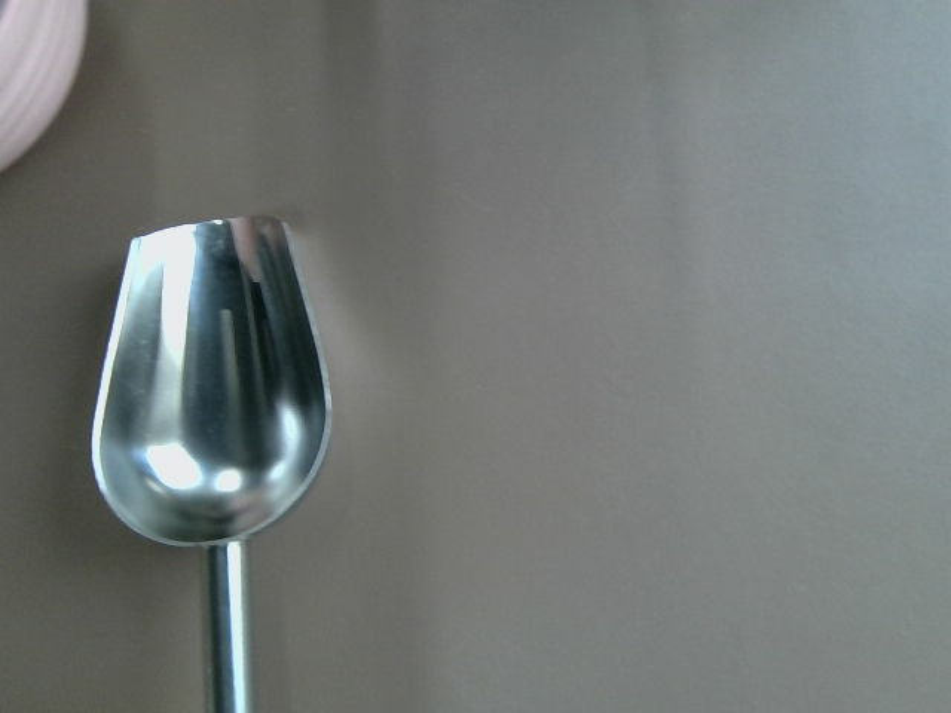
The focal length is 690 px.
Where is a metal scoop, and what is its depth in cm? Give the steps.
Position in the image: (213, 427)
Opposite edges: (92, 438), (313, 477)
Size in pixels = √((313 − 92)² + (477 − 438)²) = 224 px
Real size ≈ 9.6 cm
Distance = focal length × real size ÷ size in pixels = 690 × 9.6 ÷ 224 = 29.6 cm
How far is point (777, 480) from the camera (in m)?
0.307
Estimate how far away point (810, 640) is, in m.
0.301
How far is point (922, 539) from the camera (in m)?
0.301
